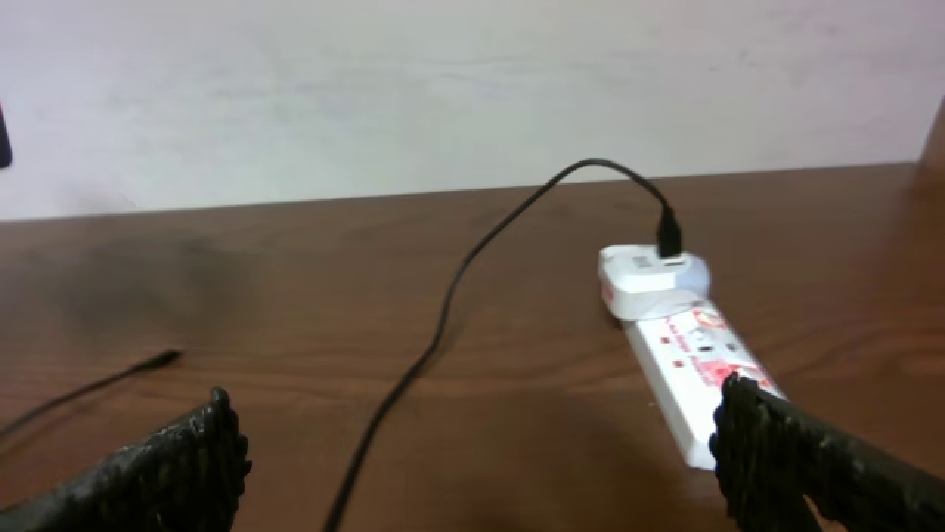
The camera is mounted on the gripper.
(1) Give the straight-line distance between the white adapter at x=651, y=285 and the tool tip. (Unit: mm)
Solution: 260 mm
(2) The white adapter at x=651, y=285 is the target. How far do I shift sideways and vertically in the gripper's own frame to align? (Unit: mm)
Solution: right: 123 mm, then down: 76 mm
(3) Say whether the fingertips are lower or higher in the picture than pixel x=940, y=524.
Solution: higher
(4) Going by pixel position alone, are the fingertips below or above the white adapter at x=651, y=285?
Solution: below
